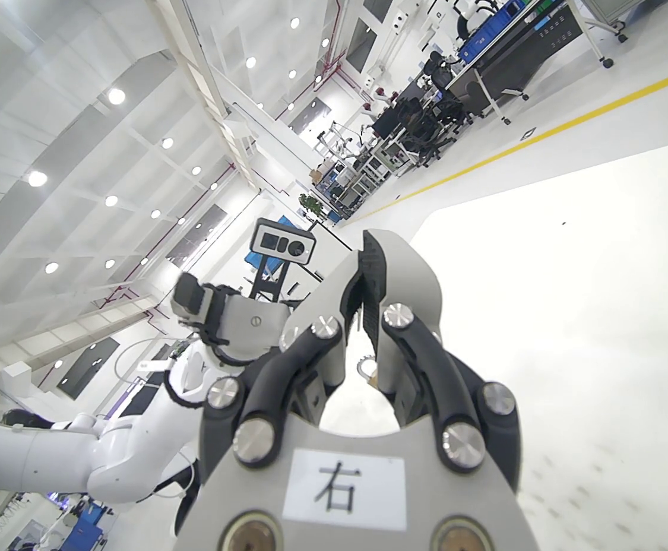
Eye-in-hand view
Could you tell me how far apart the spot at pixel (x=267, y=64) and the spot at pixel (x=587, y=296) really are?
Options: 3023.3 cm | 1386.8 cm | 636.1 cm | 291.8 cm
636.1 cm
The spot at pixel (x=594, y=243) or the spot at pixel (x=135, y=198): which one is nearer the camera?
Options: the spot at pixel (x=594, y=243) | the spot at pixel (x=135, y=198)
the spot at pixel (x=594, y=243)
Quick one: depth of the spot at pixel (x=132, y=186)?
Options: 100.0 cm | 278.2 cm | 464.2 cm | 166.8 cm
464.2 cm
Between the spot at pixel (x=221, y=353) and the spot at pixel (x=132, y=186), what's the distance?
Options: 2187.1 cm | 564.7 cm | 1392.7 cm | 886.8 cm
564.7 cm
